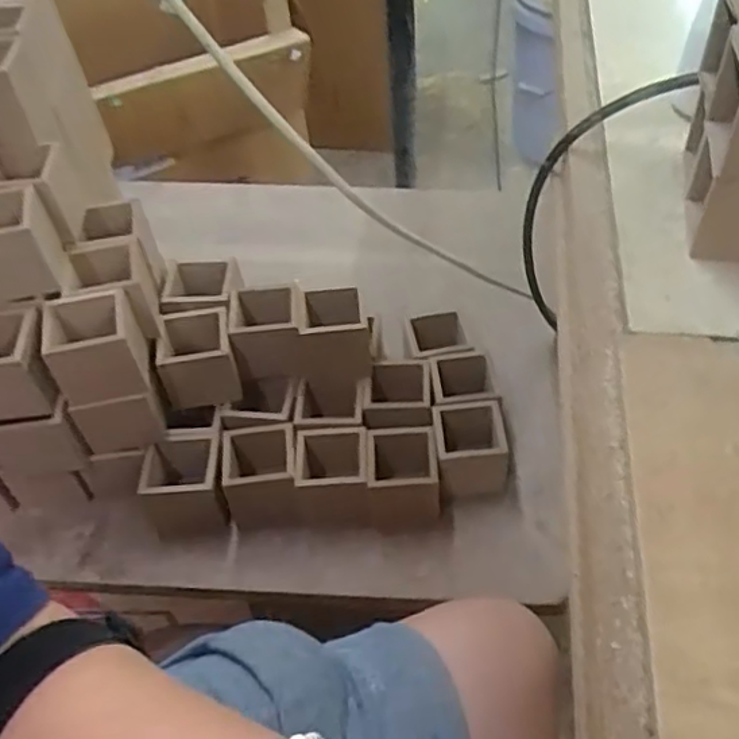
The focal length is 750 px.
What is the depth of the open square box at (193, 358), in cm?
68.2
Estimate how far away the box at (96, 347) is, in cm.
60.2
